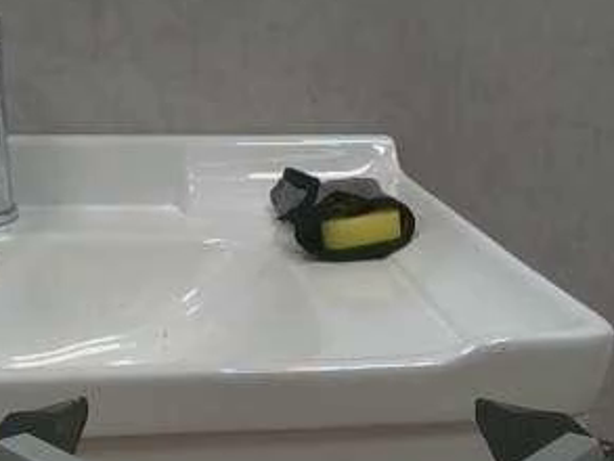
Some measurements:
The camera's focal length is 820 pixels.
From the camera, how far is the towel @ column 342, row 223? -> about 67.5 centimetres
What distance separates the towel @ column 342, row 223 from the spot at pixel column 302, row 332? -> about 13.3 centimetres
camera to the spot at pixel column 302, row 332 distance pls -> about 57.2 centimetres
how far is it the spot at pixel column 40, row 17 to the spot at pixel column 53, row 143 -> about 12.3 centimetres
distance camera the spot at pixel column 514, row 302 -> about 52.5 centimetres
